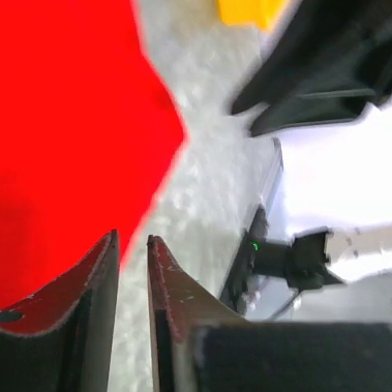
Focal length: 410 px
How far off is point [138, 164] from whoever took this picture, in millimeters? Estimated at 311 mm.
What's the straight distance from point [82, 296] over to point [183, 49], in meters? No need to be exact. About 0.39 m apart.
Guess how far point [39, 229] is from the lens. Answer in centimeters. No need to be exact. 22 cm.
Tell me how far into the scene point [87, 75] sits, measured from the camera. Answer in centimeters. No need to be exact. That's 25 cm.
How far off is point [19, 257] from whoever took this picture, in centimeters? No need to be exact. The camera is 22 cm from point [19, 257].
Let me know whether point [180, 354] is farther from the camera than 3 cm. yes
